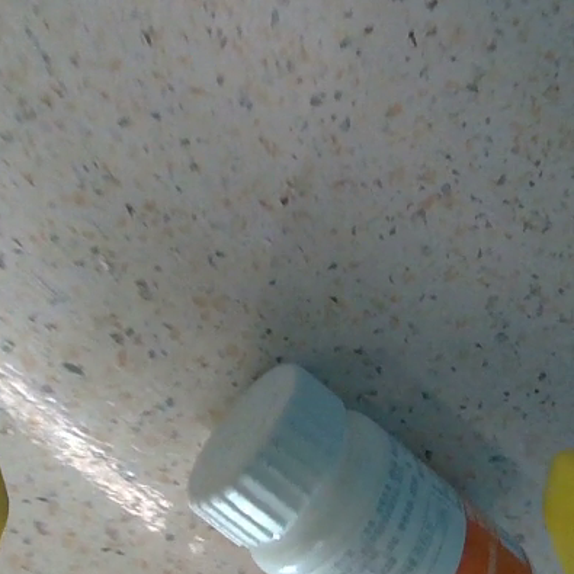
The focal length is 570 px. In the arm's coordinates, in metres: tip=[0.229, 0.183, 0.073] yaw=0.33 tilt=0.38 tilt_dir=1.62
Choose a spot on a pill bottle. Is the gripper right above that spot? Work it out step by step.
Pill bottle: pixel (352, 518)
Spot straight below the gripper: (255, 408)
Gap right in the picture: about 0.020 m
Gap up in the picture: about -0.019 m
Picture right, in the arm's axes = (cos(yaw), sin(yaw)) = (cos(0.33), sin(0.33)) = (0.946, 0.324)
Picture up, in the arm's axes = (-sin(yaw), cos(yaw)) = (-0.324, 0.946)
Move = gap right * picture right + gap up * picture up = 0.020 * (0.946, 0.324) + (-0.019) * (-0.324, 0.946) = (0.025, -0.011) m
Goal = tip + move = (0.229, 0.183) + (0.025, -0.011) = (0.254, 0.172) m
Distance to move = sqrt(0.025^2 + (-0.011)^2) = 0.027 m
Lined up (within 0.02 m)? 0.027 >= 0.02, so no
